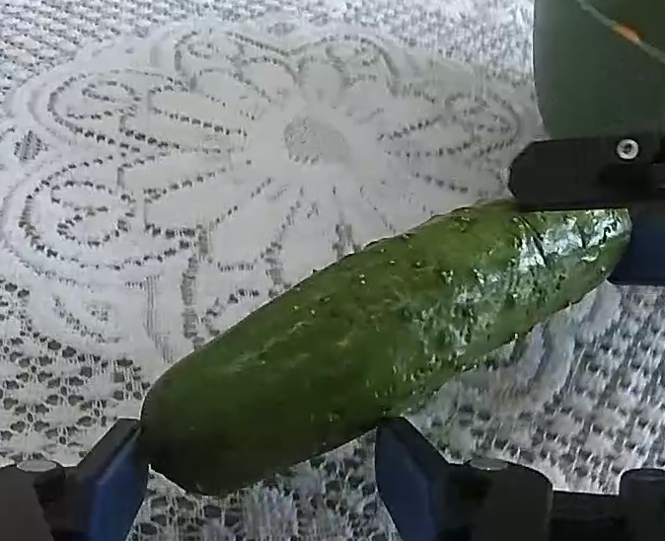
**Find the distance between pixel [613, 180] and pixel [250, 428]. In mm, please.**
around 99mm

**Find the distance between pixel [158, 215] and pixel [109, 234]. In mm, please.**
around 19mm

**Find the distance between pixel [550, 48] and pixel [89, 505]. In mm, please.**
around 249mm

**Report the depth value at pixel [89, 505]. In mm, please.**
around 97mm

